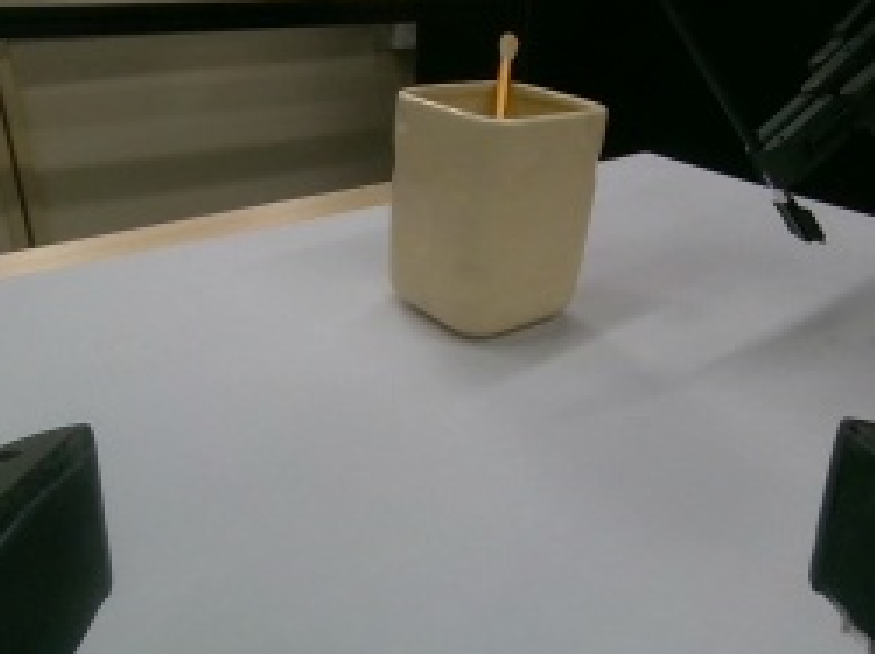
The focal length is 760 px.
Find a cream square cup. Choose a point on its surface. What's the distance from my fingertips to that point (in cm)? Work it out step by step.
Where the fingertips would meet: at (455, 447), depth ~ 11.2 cm
Cream square cup: at (495, 176), depth ~ 33.6 cm
Ahead = object depth - fingertip depth = 33.6 - 11.2 = 22.4 cm
Right of the fingertips ~ 3.9 cm
Down from the fingertips ~ -10.7 cm
Straight-line distance = sqrt(ahead**2 + right**2 + down**2) = sqrt(22.4**2 + 3.9**2 + (-10.7)**2) = 25.1 cm
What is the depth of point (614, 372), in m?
0.365
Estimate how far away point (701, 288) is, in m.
0.459
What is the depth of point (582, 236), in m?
0.384
